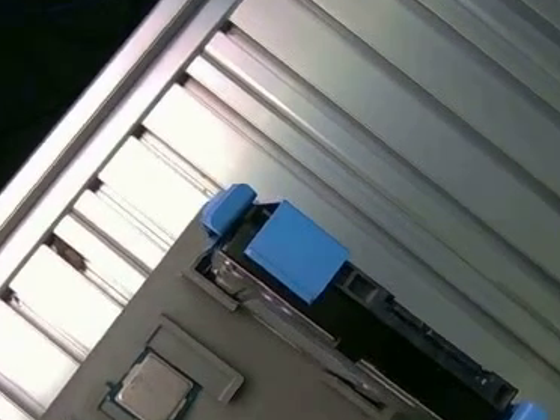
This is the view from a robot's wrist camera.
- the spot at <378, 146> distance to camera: 0.36 metres
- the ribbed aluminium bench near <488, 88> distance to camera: 0.37 metres
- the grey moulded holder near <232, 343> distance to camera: 0.32 metres
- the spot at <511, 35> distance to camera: 0.38 metres
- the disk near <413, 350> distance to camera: 0.18 metres
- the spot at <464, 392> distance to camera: 0.18 metres
